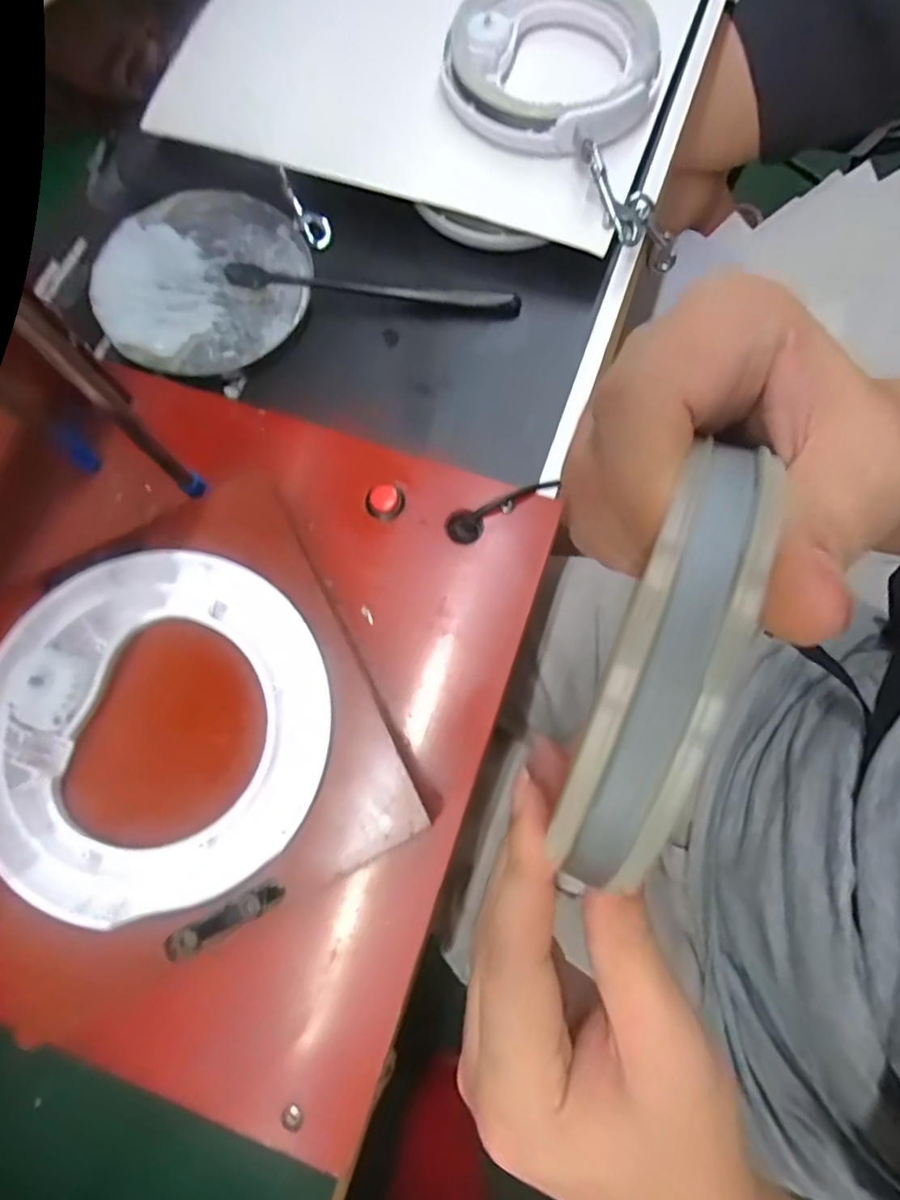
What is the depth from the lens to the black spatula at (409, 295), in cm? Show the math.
Edge pixels: (224, 275), (521, 308)
Actual span parallel to the image plane ≈ 17.8 cm
Span in pixels = √((521 − 224)² + (308 − 275)²) = 299 px
Focal length ≈ 580 px
Distance = focal length × actual span ÷ span in pixels = 580 × 17.8 ÷ 299 = 34.5 cm
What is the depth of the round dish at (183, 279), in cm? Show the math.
Edge pixels: (87, 290), (310, 290)
Actual span parallel to the image plane ≈ 13.6 cm
Span in pixels = 310 − 87 = 223 px
Distance = focal length × actual span ÷ span in pixels = 580 × 13.6 ÷ 223 = 35.4 cm
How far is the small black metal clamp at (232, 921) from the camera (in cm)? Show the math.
Edge pixels: (165, 954), (284, 887)
Actual span parallel to the image plane ≈ 4.9 cm
Span in pixels = √((284 − 165)² + (954 − 887)²) = 137 px
Distance = focal length × actual span ÷ span in pixels = 580 × 4.9 ÷ 137 = 20.7 cm
